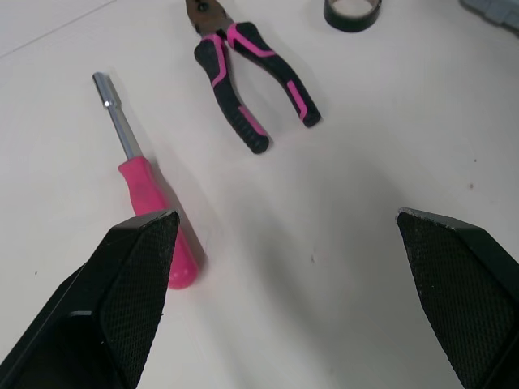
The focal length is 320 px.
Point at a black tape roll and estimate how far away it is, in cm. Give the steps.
Location: (349, 23)
Opposite edges: (324, 16), (377, 16)
Apparent span = 377 - 324 = 53 px
True span ≈ 3.8 cm
Distance from the camera = focal length × true span / apparent span = 320 × 3.8 / 53 = 22.9 cm
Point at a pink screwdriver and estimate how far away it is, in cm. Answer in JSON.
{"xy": [148, 198], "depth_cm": 18.5}
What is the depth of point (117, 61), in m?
0.24
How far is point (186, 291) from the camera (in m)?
0.18
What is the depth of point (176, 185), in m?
0.20
